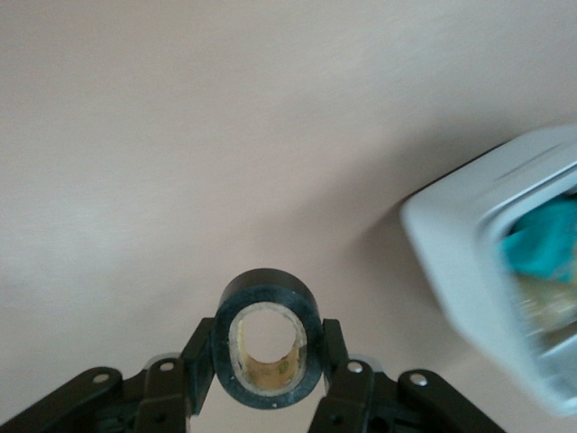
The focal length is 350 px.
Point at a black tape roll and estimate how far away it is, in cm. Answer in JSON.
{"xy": [273, 385], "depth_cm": 14.6}
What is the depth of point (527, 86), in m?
0.30
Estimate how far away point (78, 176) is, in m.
0.27
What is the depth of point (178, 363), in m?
0.12
